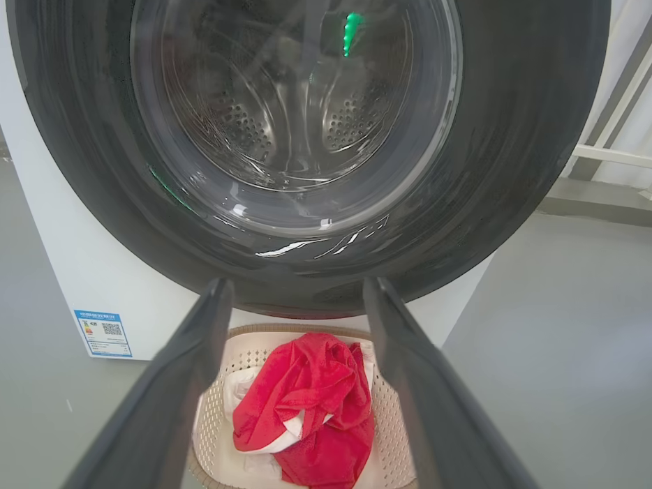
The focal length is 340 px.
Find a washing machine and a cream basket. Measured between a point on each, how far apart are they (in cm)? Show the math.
Washing machine: at (292, 141), depth ≈ 41.6 cm
Cream basket: at (215, 444), depth ≈ 46.7 cm
Offset across the image ≈ 41.8 cm
Depth offset = 46.7 - 41.6 = 5.1 cm
Total distance = √(offset across the image² + depth offset²) = √(41.8² + 5.1²) = 42.1 cm
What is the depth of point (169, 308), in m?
0.532
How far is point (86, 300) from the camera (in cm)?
52.7
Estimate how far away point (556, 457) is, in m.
0.574
